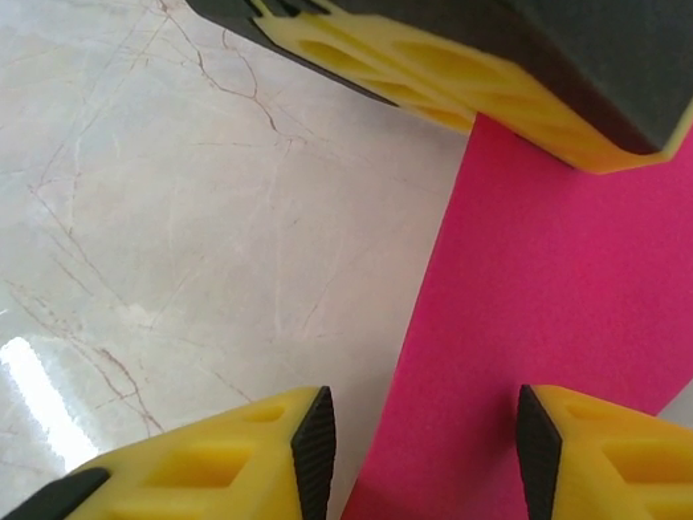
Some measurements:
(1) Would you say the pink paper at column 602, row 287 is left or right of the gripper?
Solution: right
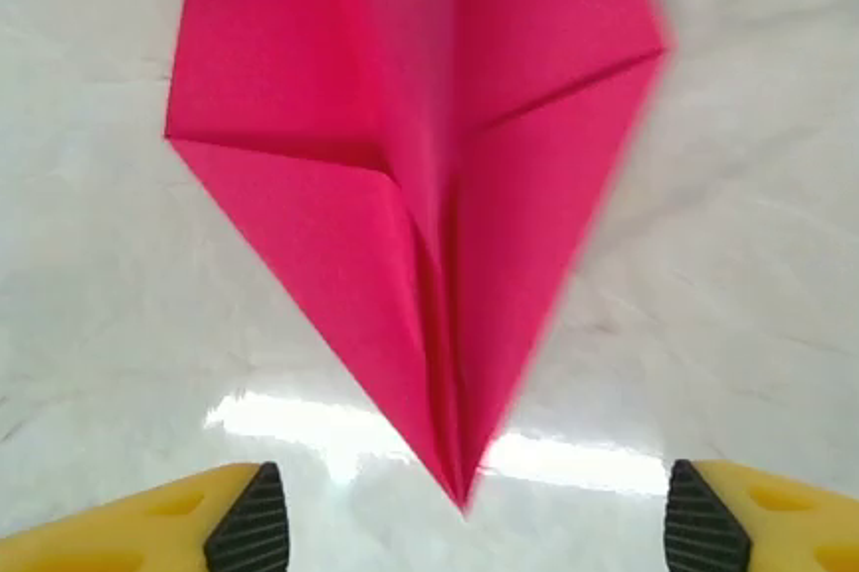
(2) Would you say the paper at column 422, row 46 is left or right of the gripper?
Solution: left
